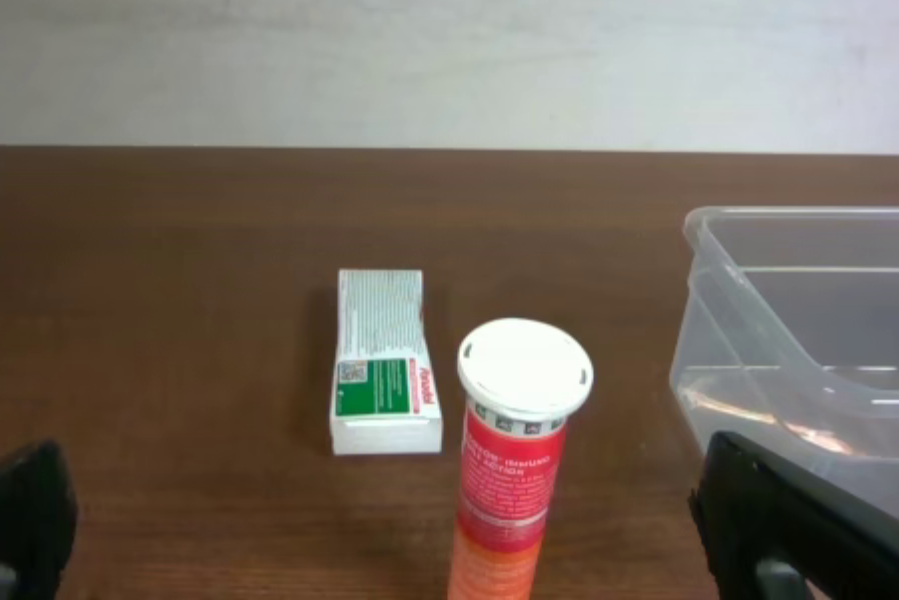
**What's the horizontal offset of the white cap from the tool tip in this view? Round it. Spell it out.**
right by three centimetres

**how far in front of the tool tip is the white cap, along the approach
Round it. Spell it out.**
six centimetres

